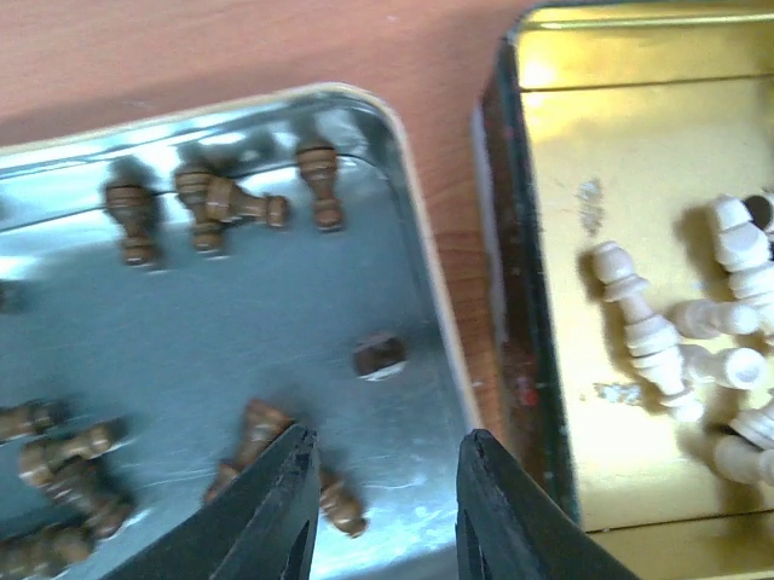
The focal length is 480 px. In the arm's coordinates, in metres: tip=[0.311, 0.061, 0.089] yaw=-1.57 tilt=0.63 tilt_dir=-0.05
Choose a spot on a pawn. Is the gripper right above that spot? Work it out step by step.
Pawn: pixel (130, 206)
Spot straight below the gripper: (387, 407)
Error right in the picture ~ -0.089 m
Error up in the picture ~ 0.071 m
Picture right, in the arm's axes = (cos(yaw), sin(yaw)) = (cos(-1.57), sin(-1.57)) = (0.001, -1.000)
Picture up, in the arm's axes = (-sin(yaw), cos(yaw)) = (1.000, 0.001)
Move = error right * picture right + error up * picture up = -0.089 * (0.001, -1.000) + 0.071 * (1.000, 0.001) = (0.071, 0.089) m
Goal = tip + move = (0.311, 0.061) + (0.071, 0.089) = (0.382, 0.150) m
Distance to move = sqrt(0.071**2 + 0.089**2) = 0.114 m
Lined up (within 0.02 m)? 0.114 >= 0.02, so no
